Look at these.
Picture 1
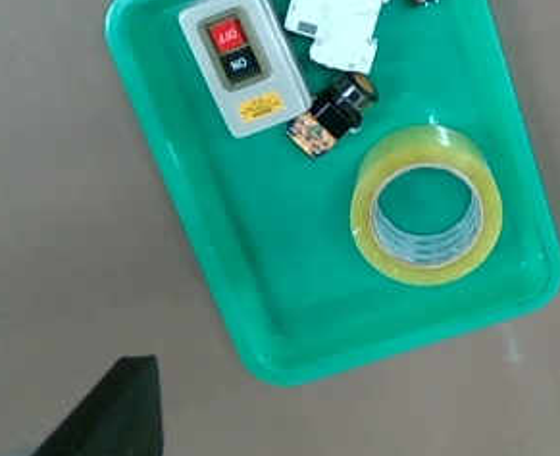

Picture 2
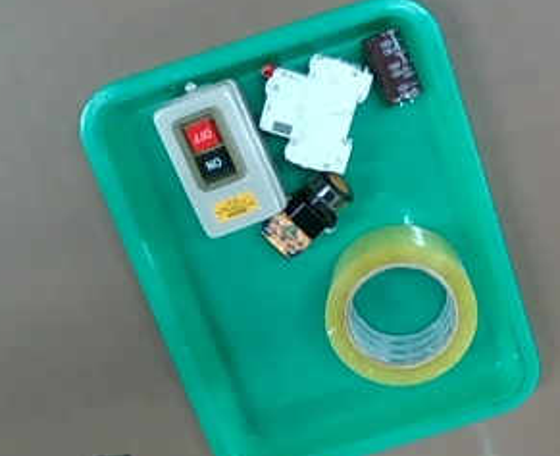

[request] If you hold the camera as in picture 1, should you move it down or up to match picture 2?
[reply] up
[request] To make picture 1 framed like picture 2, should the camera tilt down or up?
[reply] up
